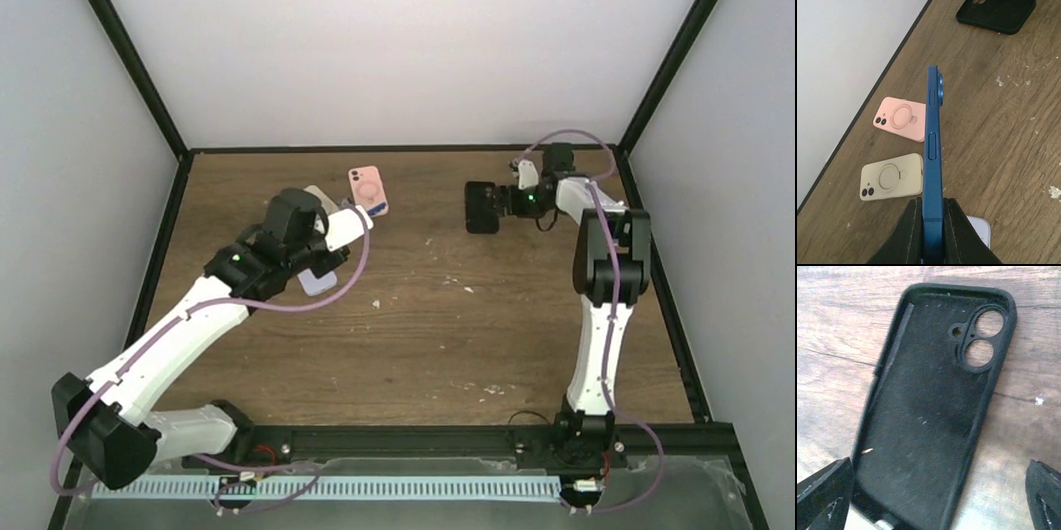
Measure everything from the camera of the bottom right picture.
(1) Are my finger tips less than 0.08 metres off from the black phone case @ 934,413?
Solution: yes
